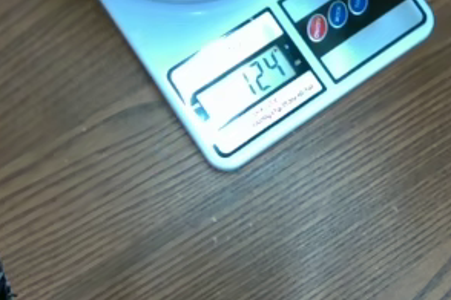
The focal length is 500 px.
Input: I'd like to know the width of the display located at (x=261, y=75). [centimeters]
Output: 2.0 centimeters
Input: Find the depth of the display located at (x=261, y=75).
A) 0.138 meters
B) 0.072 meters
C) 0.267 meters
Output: C) 0.267 meters
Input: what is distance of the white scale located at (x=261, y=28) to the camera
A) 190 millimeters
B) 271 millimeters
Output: B) 271 millimeters
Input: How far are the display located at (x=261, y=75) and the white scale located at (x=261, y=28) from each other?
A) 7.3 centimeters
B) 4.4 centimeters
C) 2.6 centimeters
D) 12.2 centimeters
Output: C) 2.6 centimeters
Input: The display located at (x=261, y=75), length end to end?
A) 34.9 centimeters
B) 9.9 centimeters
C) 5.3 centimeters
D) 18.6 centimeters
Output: C) 5.3 centimeters
